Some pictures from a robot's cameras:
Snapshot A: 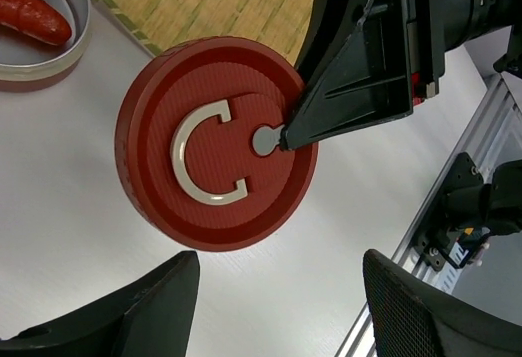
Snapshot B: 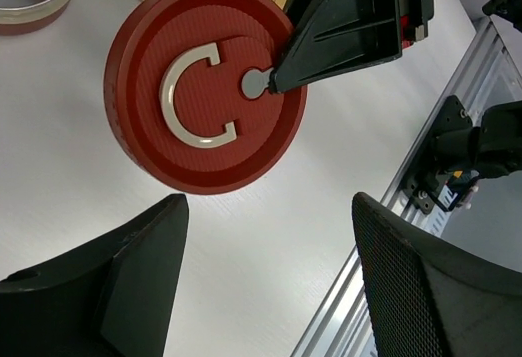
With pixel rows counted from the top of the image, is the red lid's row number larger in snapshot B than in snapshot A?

no

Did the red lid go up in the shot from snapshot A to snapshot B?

yes

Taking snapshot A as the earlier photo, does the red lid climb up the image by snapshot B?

yes

